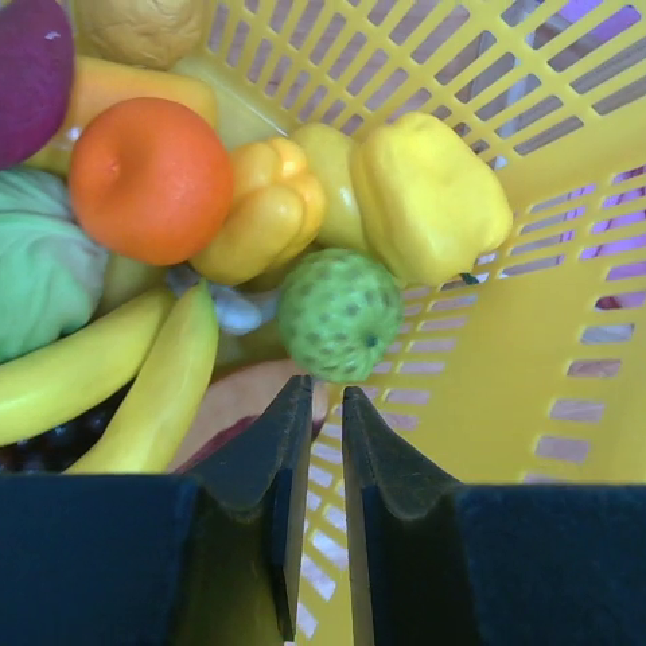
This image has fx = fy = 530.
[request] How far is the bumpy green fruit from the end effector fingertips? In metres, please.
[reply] approx. 0.146 metres
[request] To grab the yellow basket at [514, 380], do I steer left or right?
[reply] right
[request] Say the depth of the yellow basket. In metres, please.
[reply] approx. 0.225 metres
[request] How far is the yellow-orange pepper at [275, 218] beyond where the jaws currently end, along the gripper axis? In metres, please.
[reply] approx. 0.138 metres
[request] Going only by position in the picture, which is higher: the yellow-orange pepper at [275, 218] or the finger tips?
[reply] the yellow-orange pepper at [275, 218]
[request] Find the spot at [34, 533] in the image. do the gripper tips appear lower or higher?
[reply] higher
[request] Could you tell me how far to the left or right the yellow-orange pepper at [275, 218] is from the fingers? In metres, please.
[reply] left: 0.030 metres
